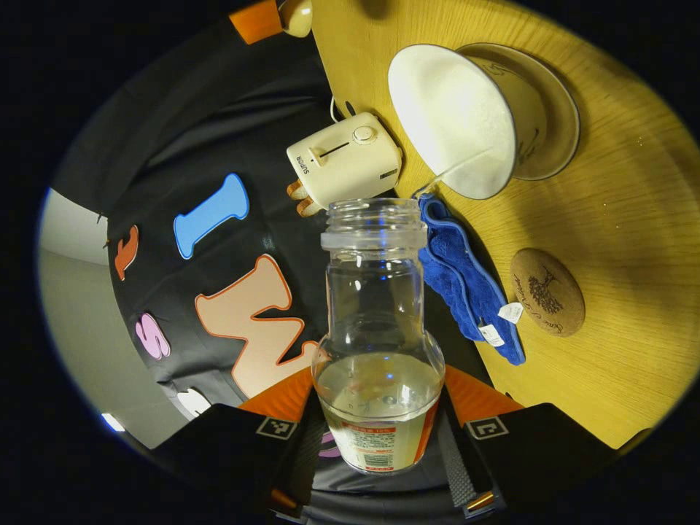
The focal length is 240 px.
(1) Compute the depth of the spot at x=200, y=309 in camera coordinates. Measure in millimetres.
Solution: about 495 mm
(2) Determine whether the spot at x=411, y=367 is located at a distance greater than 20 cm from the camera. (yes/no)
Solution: no
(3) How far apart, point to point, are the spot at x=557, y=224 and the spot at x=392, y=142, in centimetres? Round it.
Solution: about 24 cm
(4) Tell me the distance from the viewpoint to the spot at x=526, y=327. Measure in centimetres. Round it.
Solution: about 24 cm
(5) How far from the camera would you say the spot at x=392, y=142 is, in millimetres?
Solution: about 280 mm
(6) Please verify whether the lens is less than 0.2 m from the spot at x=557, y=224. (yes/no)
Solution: yes
